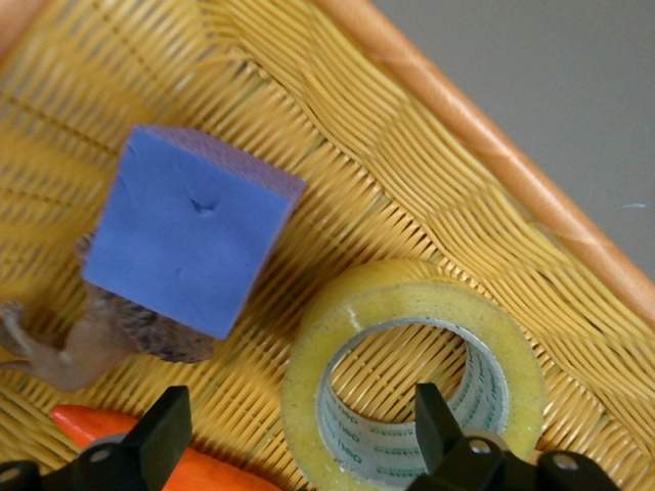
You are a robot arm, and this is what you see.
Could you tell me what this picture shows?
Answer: A woven yellow basket holds a blue-purple block, a roll of clear tape, an orange carrot-like object and a brown animal-like figure, with black gripper fingers at the bottom edge.
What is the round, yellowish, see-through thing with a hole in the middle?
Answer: It is a roll of clear packing tape.
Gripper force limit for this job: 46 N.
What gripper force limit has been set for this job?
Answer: The gripper force limit is 46 N.
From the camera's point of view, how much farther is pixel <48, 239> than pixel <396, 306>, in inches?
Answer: Approximately 1.4 in
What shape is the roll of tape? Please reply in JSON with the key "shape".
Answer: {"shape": "ring"}
